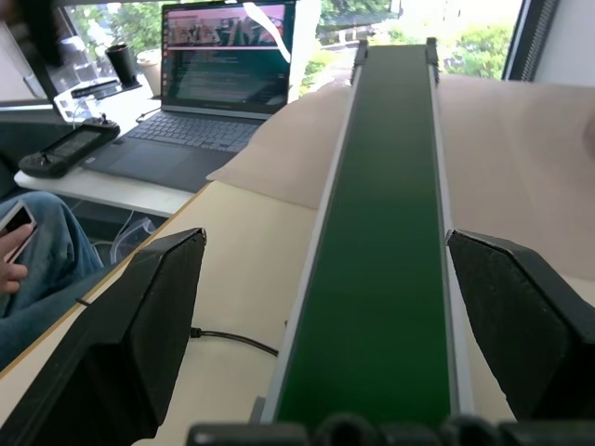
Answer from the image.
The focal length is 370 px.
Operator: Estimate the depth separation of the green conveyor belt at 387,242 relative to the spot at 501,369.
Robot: around 15 centimeters
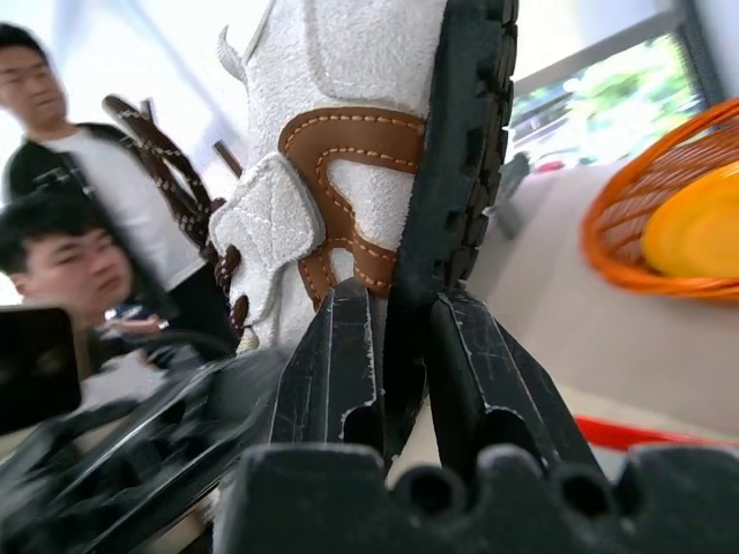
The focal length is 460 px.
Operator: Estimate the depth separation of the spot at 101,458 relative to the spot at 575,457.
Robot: around 3 centimeters
